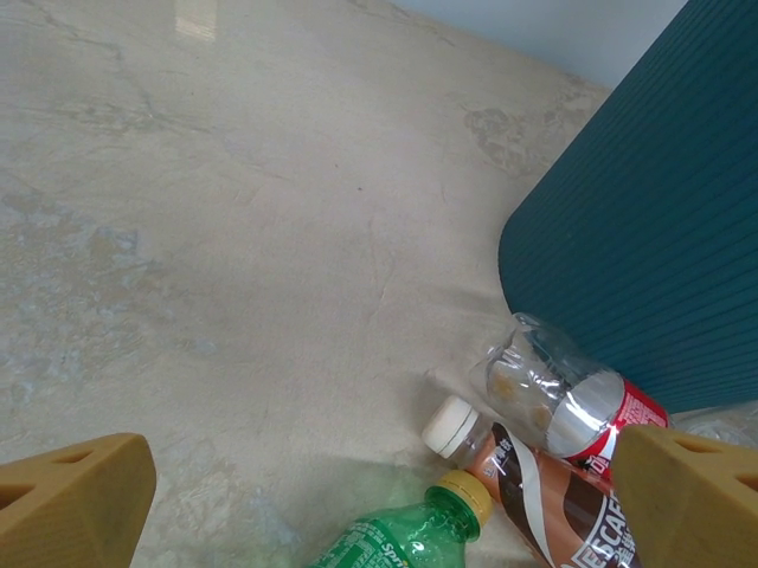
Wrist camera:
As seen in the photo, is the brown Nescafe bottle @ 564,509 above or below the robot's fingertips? below
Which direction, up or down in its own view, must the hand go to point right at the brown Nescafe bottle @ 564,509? down
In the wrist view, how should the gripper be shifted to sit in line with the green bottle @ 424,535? 2.1 centimeters right / 11.9 centimeters down
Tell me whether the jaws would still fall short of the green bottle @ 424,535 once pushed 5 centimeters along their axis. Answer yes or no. yes
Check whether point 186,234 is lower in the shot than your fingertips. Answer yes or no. no
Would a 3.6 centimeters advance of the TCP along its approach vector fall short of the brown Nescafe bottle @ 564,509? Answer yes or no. yes
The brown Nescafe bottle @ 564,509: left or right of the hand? right
